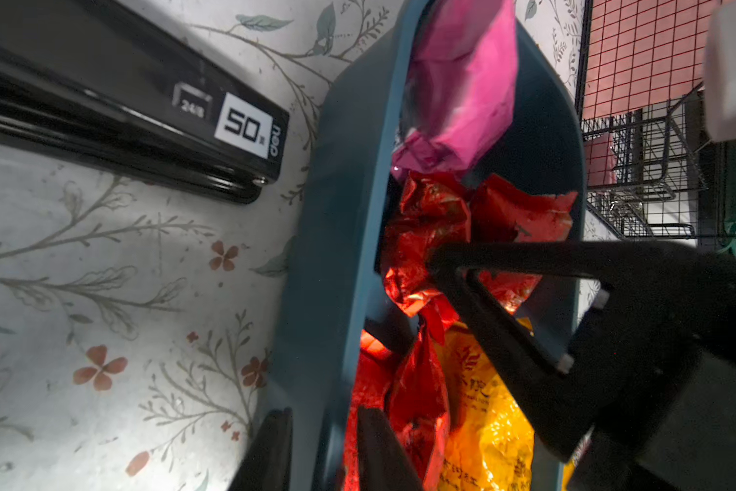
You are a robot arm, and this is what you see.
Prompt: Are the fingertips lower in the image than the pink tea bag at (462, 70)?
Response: Yes.

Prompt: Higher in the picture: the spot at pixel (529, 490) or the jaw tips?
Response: The jaw tips.

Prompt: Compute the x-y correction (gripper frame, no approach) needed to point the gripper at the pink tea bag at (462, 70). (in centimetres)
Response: 4.5 cm to the right, 8.6 cm up.

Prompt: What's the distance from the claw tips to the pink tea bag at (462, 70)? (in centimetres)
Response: 11.0 cm.

